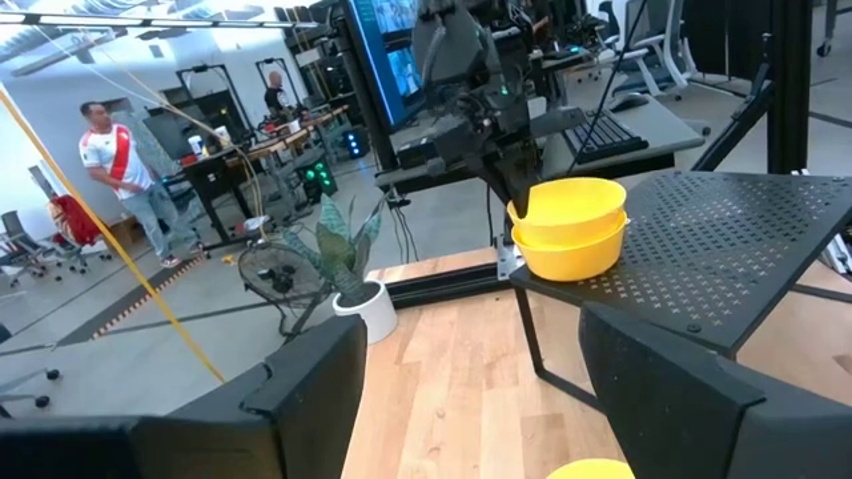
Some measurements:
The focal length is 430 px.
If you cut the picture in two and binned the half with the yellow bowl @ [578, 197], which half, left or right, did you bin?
Right

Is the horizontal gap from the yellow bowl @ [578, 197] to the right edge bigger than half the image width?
No

